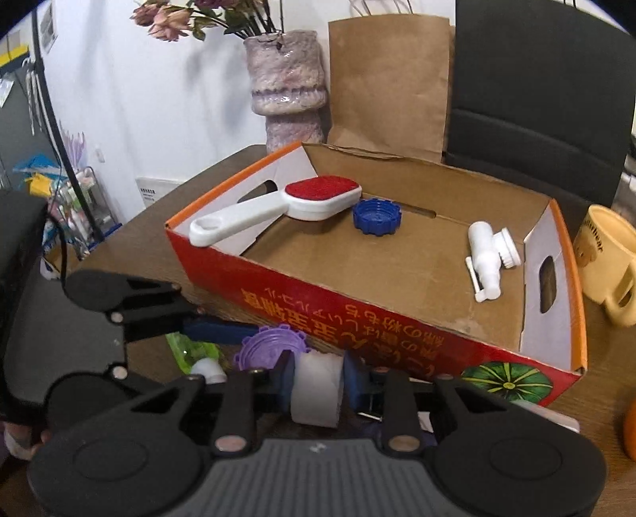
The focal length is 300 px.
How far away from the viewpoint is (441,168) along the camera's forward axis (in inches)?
11.75

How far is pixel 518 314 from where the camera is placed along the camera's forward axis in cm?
22.4

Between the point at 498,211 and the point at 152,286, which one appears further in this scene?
the point at 498,211

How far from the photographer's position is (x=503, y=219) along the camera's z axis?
0.953 ft

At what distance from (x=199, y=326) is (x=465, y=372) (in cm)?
16.9

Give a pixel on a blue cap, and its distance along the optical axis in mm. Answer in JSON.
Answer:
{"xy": [377, 216], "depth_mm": 311}

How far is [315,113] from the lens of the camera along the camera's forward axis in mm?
457

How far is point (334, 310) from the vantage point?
18.0 centimetres

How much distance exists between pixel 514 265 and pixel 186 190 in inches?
19.98

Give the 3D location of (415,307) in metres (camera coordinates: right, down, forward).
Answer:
(0.082, 0.018, 0.244)

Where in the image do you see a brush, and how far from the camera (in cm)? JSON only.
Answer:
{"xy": [278, 207], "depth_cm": 26.6}

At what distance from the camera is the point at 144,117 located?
2.523 feet

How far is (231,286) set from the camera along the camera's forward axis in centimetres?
23.3

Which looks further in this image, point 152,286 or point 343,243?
point 343,243

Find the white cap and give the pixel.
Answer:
(315, 391)

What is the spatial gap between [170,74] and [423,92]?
2.328ft

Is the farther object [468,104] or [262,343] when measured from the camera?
[468,104]

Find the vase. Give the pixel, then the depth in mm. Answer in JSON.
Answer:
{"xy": [286, 83], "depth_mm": 386}

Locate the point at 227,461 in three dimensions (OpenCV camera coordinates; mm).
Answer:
(-18, 34, 49)

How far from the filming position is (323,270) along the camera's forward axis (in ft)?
0.933

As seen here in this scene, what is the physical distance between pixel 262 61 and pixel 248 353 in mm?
438
